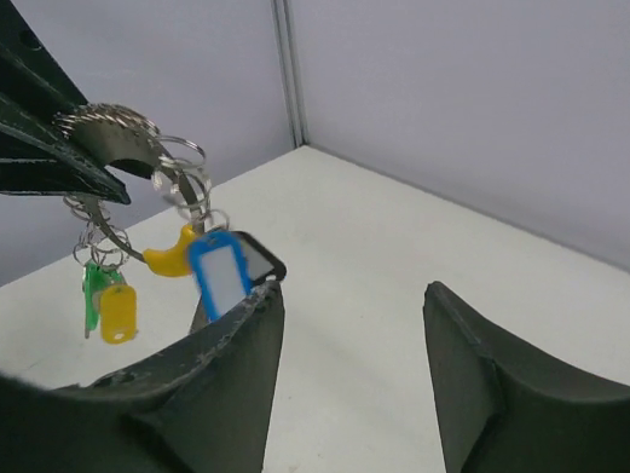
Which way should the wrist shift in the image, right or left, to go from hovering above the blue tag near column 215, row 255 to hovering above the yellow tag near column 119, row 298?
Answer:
Left.
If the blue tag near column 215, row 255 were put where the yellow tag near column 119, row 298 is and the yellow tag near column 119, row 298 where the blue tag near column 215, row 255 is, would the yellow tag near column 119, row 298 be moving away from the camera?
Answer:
No.
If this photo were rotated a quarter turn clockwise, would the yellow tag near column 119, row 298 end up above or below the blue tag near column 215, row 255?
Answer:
Above.
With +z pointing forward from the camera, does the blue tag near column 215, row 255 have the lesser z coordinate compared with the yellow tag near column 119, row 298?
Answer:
Yes.
